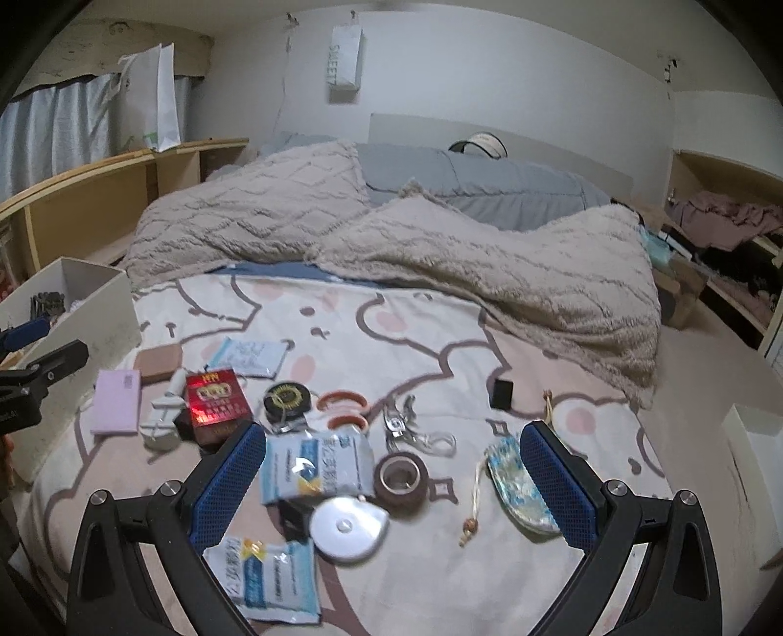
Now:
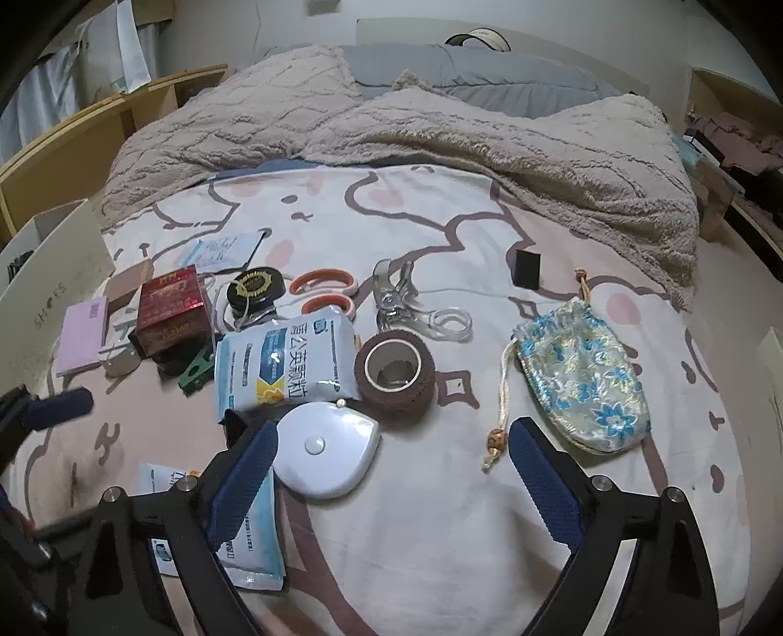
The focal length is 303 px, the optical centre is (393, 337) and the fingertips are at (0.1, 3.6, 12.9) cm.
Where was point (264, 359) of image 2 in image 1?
[302, 462]
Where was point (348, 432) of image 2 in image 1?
[367, 518]
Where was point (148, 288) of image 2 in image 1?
[192, 382]
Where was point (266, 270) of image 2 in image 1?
[296, 386]
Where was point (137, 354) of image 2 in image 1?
[179, 436]
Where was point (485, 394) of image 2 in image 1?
[462, 494]
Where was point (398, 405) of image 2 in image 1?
[402, 501]
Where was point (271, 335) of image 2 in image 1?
[306, 444]
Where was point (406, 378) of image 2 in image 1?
[406, 482]
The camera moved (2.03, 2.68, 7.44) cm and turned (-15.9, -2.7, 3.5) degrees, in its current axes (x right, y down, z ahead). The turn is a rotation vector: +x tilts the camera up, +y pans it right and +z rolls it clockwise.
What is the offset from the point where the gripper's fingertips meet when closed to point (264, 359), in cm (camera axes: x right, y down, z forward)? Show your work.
Same point in image 1: (302, 462)
Lens distortion: small
Corrected for the turn = (302, 462) rotated by (15.9, 2.7, -3.5) degrees = (328, 375)
Disparity in x = 328 - 264 = 64 px
Pixels from centre = 328 - 393 = -65 px
Depth = (focal length * move right - pixels from centre * move ahead) / disparity = (303 * 2.03 - (-65) * 7.44) / 64 = (615.09 - (-483.6)) / 64 = 1098.69 / 64 = 17.2 cm
Right of the camera: about -7.9 cm
Down from the camera: about 1.3 cm
From the fingertips = (right, down, depth) - fingertips = (-7.9, 1.3, 17.2) - (0.1, 3.6, 12.9) = (-8.0, -2.3, 4.3) cm
Between the fingers? no
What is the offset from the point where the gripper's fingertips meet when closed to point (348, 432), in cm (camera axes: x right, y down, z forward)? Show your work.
Same point in image 1: (367, 518)
Lens distortion: large, but it has little effect on this depth
Corrected for the turn = (367, 518) rotated by (15.9, 2.7, -3.5) degrees = (391, 418)
Disparity in x = 391 - 348 = 43 px
Pixels from centre = 391 - 393 = -2 px
Depth = (focal length * move right - pixels from centre * move ahead) / disparity = (303 * 2.03 - (-2) * 7.44) / 43 = (615.09 - (-14.88)) / 43 = 629.97 / 43 = 14.7 cm
Right of the camera: about -2.3 cm
Down from the camera: about 4.8 cm
From the fingertips = (right, down, depth) - fingertips = (-2.3, 4.8, 14.7) - (0.1, 3.6, 12.9) = (-2.4, 1.2, 1.8) cm
Between the fingers? maybe
